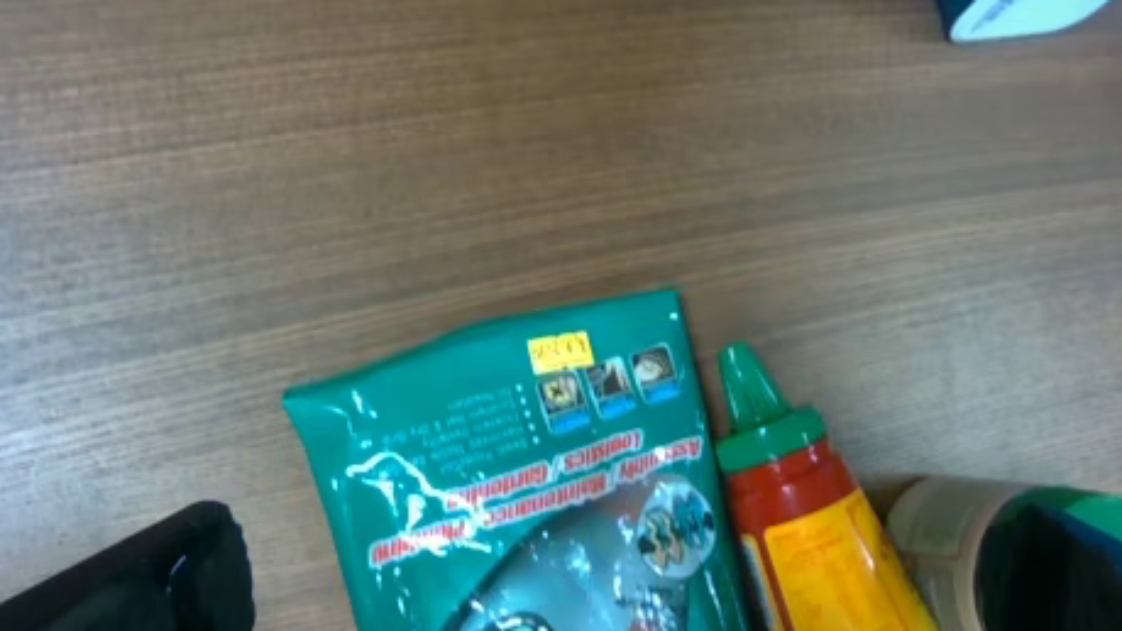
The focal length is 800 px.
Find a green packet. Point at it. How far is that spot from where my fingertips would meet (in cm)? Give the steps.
Where the fingertips would meet: pixel (620, 544), depth ≈ 9.5 cm
Green packet: pixel (509, 448), depth ≈ 26.2 cm
Forward = object depth - fingertip depth = 26.2 - 9.5 = 16.7 cm
Right of the fingertips ≈ -3.8 cm
Down from the fingertips ≈ 2.8 cm
Distance = √(forward² + right² + down²) = √(16.7² + (-3.8)² + 2.8²) = 17.4 cm
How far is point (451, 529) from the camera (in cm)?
25.5
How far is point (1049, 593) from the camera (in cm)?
8.6
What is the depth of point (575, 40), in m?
0.32
